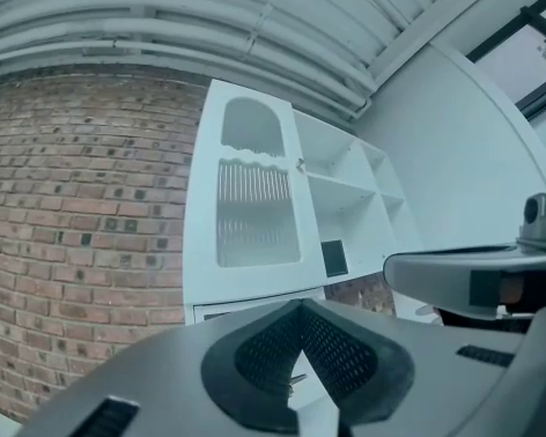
Distance from the point at column 209, row 134 to the point at column 454, row 242? Use cm. Roughly is fine. Answer in a sentence.
Answer: The 3D distance between the point at column 454, row 242 and the point at column 209, row 134 comes to 133 centimetres.
Let me know the depth of the point at column 360, row 230. Use cm. Roughly is fine. Answer in a sentence.
Answer: The distance between the lens and the point at column 360, row 230 is 73 centimetres.
How far away does the point at column 377, row 286 sit from the point where this was shot? Use cm. Roughly is fine. Answer in a sentence.
Answer: From the viewpoint of this photo, the point at column 377, row 286 is 87 centimetres away.
Which is nearer to the camera, would you say: the point at column 178, row 121 or the point at column 209, row 134? Answer in a sentence.
Answer: Of the point at column 178, row 121 and the point at column 209, row 134, the lower depth value goes to the point at column 209, row 134.
The point at column 454, row 242 is how far from the camera? Use cm. Roughly is fine. Answer in a sentence.
Answer: The point at column 454, row 242 appears at a camera distance of 72 centimetres.
i need the depth for the point at column 294, row 268
Use cm. Roughly is fine. Answer in a sentence.
Answer: The camera depth at the point at column 294, row 268 is 37 centimetres.
Now find how far the point at column 364, row 172 is from the point at column 294, row 268. Use cm. Roughly is fine. Answer in a sentence.
Answer: In the real scene, the point at column 294, row 268 and the point at column 364, row 172 are separated by 61 centimetres, point to point.
distance from camera to the point at column 364, row 172? Use cm. Roughly is fine. Answer in a sentence.
Answer: In camera coordinates, the point at column 364, row 172 has a depth of 72 centimetres.
